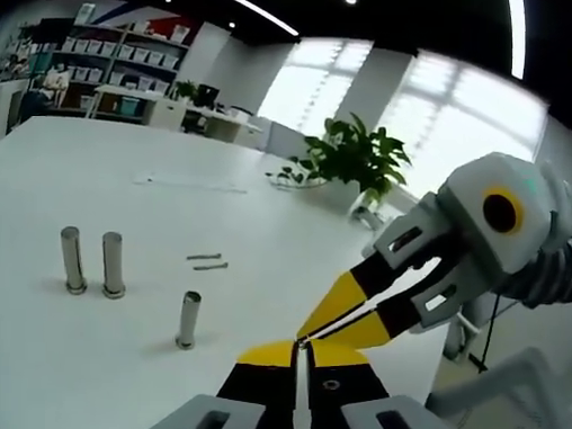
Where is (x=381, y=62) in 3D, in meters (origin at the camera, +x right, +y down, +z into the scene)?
(1.207, -2.041, 2.509)

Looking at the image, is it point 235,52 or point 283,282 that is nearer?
point 283,282

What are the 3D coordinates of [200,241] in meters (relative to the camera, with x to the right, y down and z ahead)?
(-0.127, 0.038, 0.338)

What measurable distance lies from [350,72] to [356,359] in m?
3.72

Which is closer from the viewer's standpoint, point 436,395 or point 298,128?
point 436,395

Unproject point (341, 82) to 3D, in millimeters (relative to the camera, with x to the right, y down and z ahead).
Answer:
(789, -1961, 3080)

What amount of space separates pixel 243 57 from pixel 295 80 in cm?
217.4

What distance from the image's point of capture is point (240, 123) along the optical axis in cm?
317.2

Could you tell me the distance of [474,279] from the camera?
4.57 inches

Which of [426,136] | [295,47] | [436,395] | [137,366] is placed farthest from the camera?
[295,47]

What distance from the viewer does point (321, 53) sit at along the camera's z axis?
3.39 m

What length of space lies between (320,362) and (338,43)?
4.35 metres

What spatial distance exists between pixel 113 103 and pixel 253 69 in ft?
9.90

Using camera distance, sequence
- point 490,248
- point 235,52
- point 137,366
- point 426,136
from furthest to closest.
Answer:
1. point 235,52
2. point 426,136
3. point 137,366
4. point 490,248

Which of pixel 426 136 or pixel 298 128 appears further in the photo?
pixel 298 128

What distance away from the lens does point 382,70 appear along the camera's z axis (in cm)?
249.8

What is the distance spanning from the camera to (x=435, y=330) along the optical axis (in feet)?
1.25

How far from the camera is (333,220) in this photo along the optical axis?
73.9cm

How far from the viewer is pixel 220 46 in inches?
169.42

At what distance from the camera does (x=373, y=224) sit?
34.25 inches

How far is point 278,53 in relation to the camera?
4.12m

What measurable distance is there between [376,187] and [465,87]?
7.961ft

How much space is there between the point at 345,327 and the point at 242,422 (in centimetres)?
9.0
